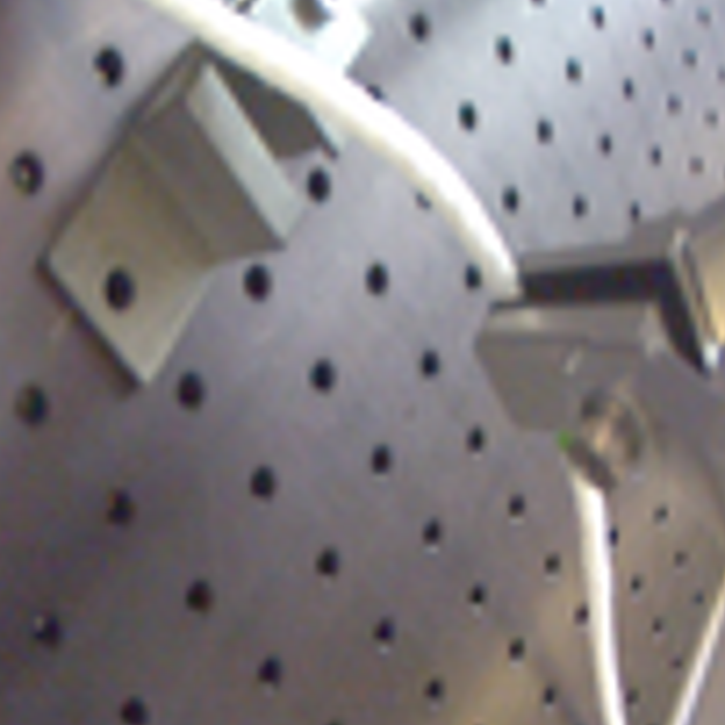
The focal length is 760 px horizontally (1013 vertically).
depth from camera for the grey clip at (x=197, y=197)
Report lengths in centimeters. around 14.6 centimeters
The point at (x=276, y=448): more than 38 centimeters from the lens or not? no
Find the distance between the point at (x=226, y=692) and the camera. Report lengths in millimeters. around 167 millimeters
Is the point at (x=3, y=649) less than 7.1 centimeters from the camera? no
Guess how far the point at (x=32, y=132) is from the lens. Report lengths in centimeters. around 13.6 centimeters
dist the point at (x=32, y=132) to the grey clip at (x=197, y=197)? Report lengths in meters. around 0.035 meters
